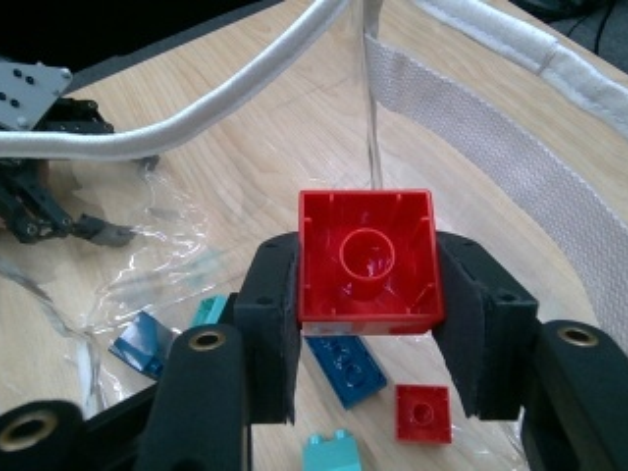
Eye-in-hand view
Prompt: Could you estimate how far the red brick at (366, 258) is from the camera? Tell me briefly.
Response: The red brick at (366, 258) is at a depth of 10.8 cm.

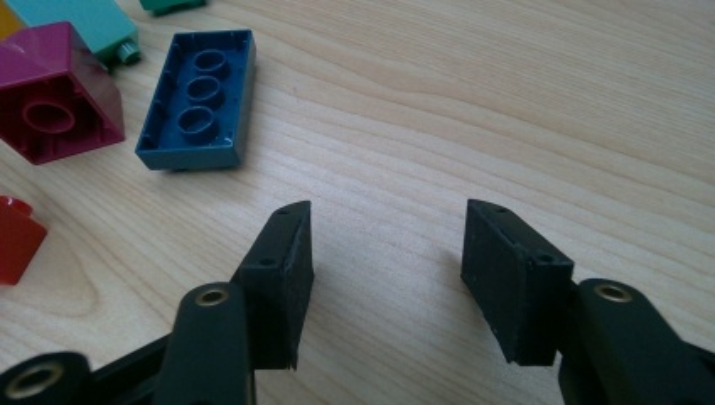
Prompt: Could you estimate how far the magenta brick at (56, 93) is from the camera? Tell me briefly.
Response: The magenta brick at (56, 93) is at a depth of 11.6 cm.

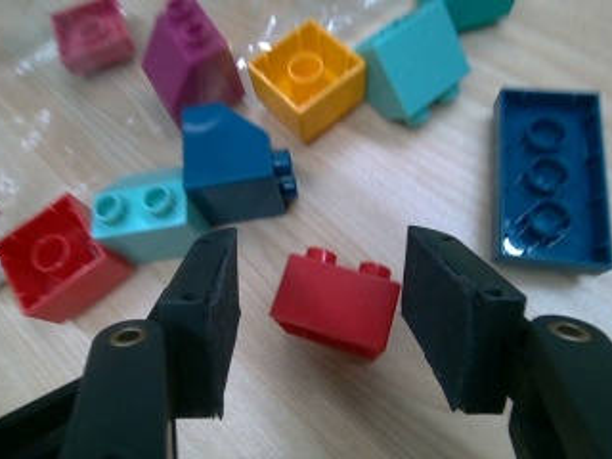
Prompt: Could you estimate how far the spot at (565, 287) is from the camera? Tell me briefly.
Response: The spot at (565, 287) is at a depth of 13.8 cm.

